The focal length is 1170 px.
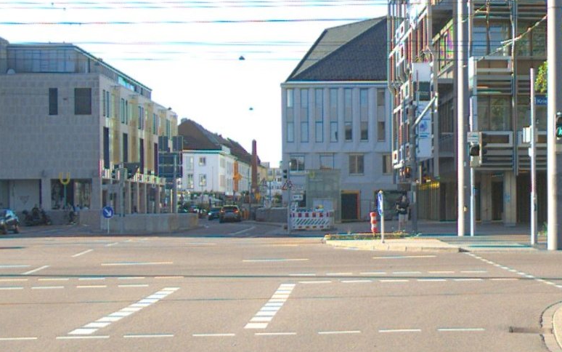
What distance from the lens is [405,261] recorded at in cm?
2535

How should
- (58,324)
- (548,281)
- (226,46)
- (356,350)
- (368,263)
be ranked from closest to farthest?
(356,350)
(58,324)
(548,281)
(368,263)
(226,46)

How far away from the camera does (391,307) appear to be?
15.8 metres

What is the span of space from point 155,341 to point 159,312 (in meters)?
3.25

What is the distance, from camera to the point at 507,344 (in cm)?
1197

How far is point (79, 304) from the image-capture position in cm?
1706

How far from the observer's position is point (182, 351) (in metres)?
11.4

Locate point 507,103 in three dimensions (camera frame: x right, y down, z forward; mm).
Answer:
(12949, -3953, 66362)

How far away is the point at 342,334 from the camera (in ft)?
42.0

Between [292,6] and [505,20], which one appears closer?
[292,6]

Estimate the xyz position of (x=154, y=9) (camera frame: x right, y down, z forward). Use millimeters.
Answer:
(-3605, -4570, 34486)

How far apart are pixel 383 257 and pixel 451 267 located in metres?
2.97

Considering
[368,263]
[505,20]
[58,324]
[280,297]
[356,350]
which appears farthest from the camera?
[505,20]

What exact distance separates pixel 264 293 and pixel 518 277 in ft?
17.6

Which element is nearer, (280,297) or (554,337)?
(554,337)

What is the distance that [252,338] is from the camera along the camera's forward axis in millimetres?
12505

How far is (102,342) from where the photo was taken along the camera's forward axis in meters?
12.2

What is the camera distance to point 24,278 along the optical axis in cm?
2212

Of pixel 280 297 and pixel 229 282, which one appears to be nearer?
pixel 280 297

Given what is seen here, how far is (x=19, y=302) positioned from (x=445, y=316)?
6.55m

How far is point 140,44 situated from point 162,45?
615mm

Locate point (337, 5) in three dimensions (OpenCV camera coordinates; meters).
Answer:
(1.67, -4.75, 34.38)

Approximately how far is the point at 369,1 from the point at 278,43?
2871 millimetres
